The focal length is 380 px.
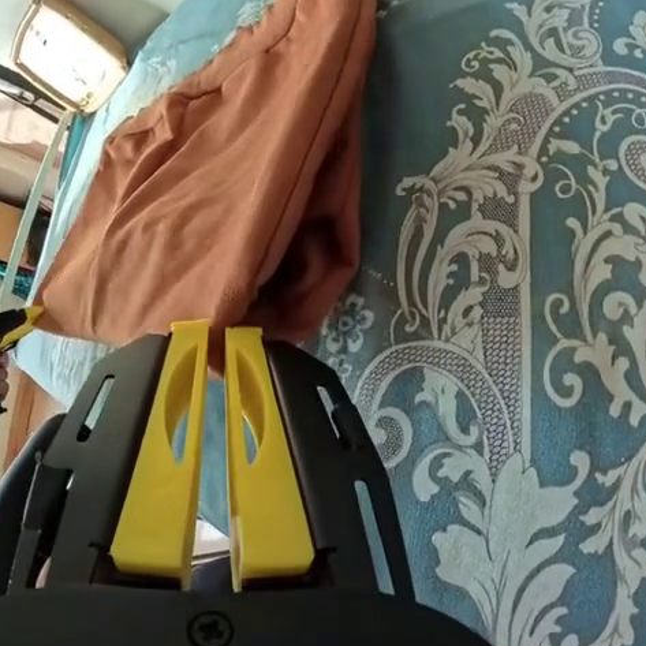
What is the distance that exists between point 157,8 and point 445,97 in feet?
3.784

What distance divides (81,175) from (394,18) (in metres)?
1.136

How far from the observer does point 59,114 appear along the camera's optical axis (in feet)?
4.411

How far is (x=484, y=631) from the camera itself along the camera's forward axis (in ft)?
0.519

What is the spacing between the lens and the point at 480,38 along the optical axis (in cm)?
25.5

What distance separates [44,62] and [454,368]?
160.1 cm

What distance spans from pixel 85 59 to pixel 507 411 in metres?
1.494

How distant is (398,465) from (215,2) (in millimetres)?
942

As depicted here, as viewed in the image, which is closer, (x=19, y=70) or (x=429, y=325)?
(x=429, y=325)

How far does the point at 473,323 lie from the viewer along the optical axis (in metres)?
0.224

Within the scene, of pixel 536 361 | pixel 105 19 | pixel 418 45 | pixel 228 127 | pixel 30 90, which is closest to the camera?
pixel 536 361

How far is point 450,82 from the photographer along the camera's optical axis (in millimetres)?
269

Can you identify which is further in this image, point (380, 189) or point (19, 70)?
point (19, 70)

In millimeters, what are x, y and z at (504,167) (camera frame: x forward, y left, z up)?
(231, -123, 98)

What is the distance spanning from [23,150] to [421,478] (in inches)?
114.36

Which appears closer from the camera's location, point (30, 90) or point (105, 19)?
point (105, 19)

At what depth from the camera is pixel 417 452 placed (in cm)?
21.8

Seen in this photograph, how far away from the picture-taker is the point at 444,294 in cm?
24.0

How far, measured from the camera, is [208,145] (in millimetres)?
413

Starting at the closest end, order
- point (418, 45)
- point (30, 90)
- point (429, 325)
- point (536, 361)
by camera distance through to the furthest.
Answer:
point (536, 361)
point (429, 325)
point (418, 45)
point (30, 90)

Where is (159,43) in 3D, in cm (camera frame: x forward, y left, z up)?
(84.7, 40.6, 80.8)

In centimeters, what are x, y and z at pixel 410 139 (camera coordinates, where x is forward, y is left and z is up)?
(28.3, -7.4, 14.0)

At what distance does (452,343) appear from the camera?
22.8cm
